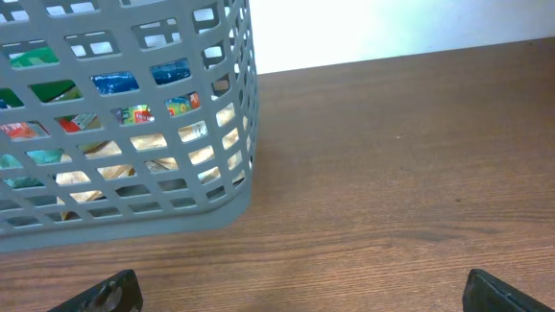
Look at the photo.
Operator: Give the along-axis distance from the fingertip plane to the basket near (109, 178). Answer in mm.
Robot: 167 mm from the fingertips.
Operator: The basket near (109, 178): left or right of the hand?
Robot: Left, as far as I can tell.
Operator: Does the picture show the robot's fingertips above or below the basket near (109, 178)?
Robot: In the picture, the robot's fingertips are below the basket near (109, 178).
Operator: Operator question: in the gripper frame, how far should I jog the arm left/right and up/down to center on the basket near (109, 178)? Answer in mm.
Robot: The gripper should go 168 mm to the left and 44 mm down.
